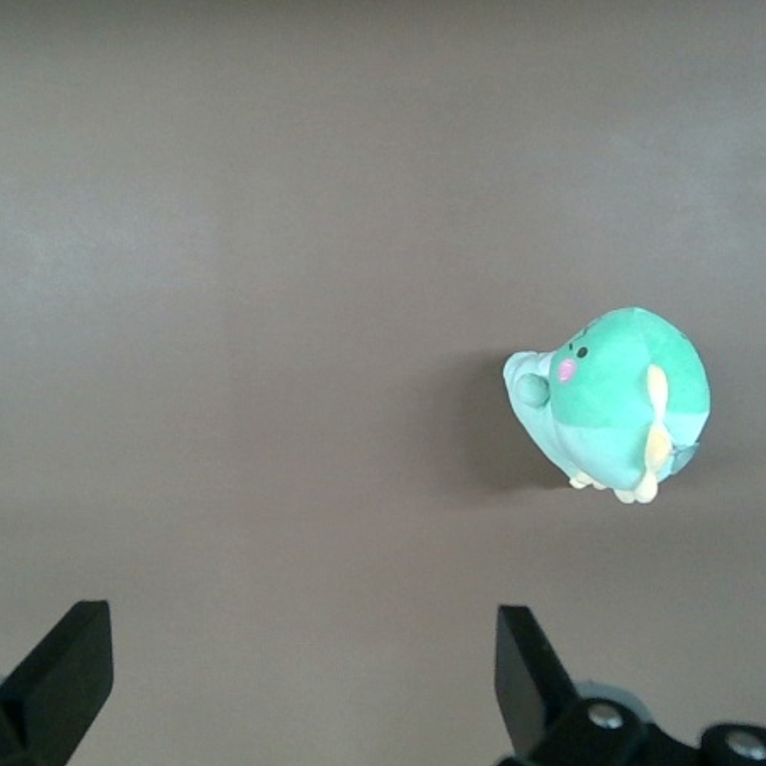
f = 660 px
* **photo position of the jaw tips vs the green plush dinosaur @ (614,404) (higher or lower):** Lower
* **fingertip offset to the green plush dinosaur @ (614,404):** Right: 184 mm, up: 14 mm and forward: 266 mm
